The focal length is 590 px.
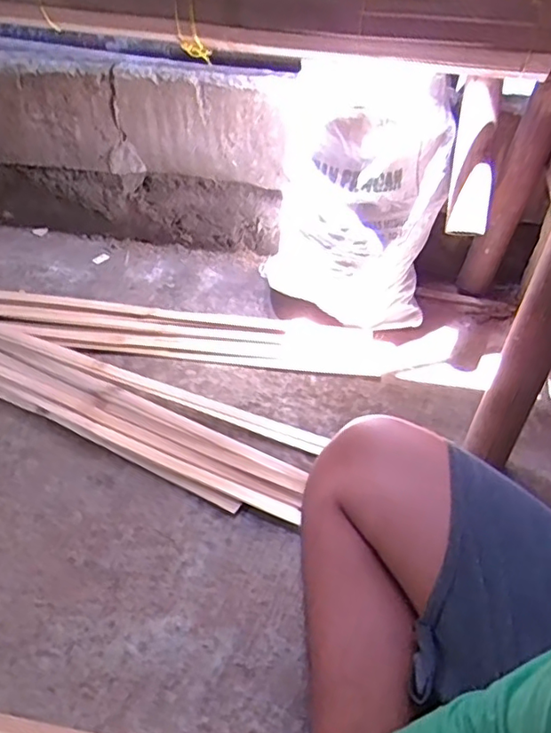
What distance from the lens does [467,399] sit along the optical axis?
0.945 meters

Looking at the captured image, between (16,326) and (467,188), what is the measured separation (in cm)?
75.9

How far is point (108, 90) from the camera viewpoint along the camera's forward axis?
40.15 inches

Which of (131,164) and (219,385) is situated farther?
(131,164)

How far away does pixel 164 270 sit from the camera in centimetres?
117.9

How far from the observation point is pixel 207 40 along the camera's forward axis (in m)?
0.663

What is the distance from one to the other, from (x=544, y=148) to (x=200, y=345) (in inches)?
27.08

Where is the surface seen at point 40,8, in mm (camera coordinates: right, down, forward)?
(-266, -405, 666)

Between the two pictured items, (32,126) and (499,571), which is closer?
(499,571)

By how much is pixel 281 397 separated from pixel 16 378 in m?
0.421

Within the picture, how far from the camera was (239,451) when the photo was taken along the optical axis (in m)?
0.847

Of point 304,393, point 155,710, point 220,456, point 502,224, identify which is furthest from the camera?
point 502,224

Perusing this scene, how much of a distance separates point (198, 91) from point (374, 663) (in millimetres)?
896

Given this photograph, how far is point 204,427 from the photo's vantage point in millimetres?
874

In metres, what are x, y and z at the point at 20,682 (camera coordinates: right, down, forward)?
(-0.271, 0.337, 0.628)

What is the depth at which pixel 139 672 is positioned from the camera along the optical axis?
2.098 feet

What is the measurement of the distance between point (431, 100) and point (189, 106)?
0.406 m

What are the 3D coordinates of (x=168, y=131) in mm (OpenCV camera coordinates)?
(-193, -423, 1061)

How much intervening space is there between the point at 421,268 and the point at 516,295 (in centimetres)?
18.9

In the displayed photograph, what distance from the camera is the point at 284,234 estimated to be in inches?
40.13

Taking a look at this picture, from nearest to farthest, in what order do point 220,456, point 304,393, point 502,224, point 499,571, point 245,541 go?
point 499,571, point 245,541, point 220,456, point 304,393, point 502,224

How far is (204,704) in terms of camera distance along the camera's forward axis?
0.616 m

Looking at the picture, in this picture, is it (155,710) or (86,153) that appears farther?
(86,153)
